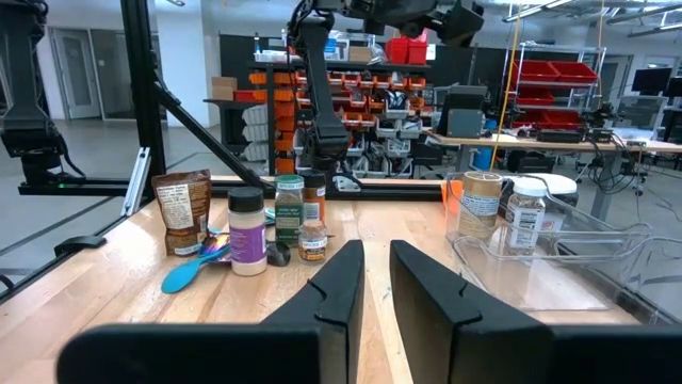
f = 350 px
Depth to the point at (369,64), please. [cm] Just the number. 215.6
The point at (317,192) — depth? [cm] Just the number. 54.8
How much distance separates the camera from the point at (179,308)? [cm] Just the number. 37.7
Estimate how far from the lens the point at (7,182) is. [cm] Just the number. 329.2
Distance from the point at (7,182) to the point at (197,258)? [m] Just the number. 4.133
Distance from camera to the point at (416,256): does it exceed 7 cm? yep
